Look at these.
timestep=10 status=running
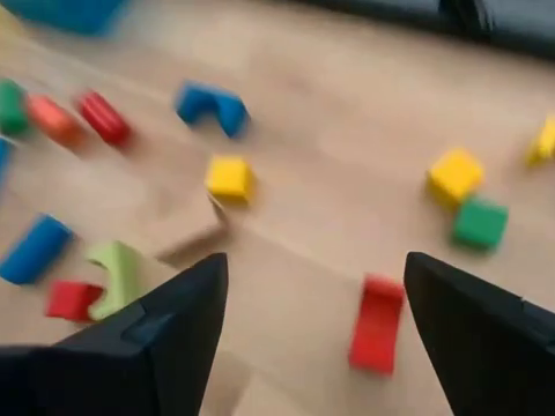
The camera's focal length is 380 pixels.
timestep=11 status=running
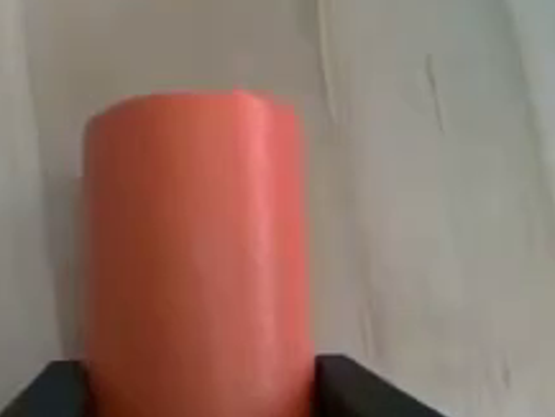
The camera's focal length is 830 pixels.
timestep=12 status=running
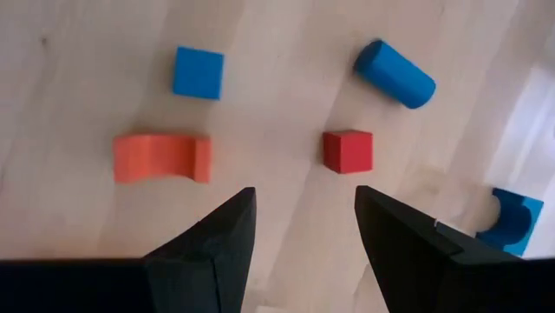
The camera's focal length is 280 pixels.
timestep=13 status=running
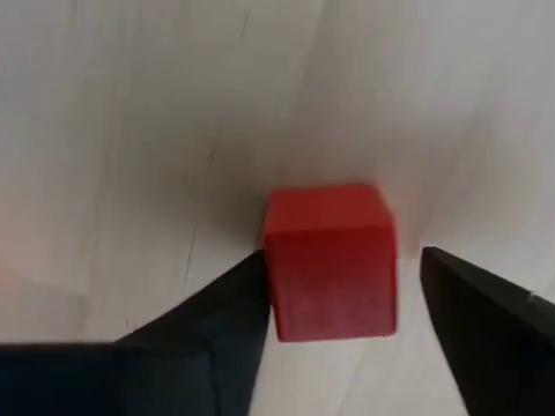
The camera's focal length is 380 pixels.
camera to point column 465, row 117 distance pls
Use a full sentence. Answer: Looking through the camera, point column 465, row 117 is about 10.0 cm away.
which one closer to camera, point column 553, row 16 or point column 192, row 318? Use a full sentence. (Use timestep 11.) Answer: Point column 553, row 16 and point column 192, row 318 differ in depth, and the closer of them is point column 192, row 318.
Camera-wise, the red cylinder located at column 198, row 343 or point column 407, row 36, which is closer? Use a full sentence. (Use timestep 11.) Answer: The nearer to the camera, of the red cylinder located at column 198, row 343 and point column 407, row 36, is the red cylinder located at column 198, row 343.
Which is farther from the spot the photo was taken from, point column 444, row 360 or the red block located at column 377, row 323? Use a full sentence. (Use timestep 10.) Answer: Out of point column 444, row 360 and the red block located at column 377, row 323, the one further from the camera is the red block located at column 377, row 323.
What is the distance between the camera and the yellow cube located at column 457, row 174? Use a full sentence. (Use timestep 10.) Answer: The yellow cube located at column 457, row 174 sits 27.5 cm from the camera.
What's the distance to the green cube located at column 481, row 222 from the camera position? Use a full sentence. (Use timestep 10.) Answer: The camera depth at the green cube located at column 481, row 222 is 25.8 cm.
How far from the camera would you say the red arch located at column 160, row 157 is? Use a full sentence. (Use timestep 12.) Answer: The photo places the red arch located at column 160, row 157 at a depth of 19.6 cm.
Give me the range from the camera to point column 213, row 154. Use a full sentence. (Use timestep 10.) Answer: Point column 213, row 154 sits 35.5 cm from the camera.
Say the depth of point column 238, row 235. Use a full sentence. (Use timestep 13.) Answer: Measured from the camera, point column 238, row 235 is 11.8 cm away.
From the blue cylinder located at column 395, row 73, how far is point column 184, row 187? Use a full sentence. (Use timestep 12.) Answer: The straight-line distance between the blue cylinder located at column 395, row 73 and point column 184, row 187 is 18.7 cm.
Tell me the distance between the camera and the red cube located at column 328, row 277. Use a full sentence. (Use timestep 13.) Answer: The depth of the red cube located at column 328, row 277 is 8.3 cm.
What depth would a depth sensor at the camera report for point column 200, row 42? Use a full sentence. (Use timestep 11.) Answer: The distance between the camera and point column 200, row 42 comes out to 14.3 cm.
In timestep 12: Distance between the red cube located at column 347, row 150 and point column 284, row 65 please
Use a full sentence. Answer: A string stretched from the red cube located at column 347, row 150 to point column 284, row 65 would measure 8.3 cm.
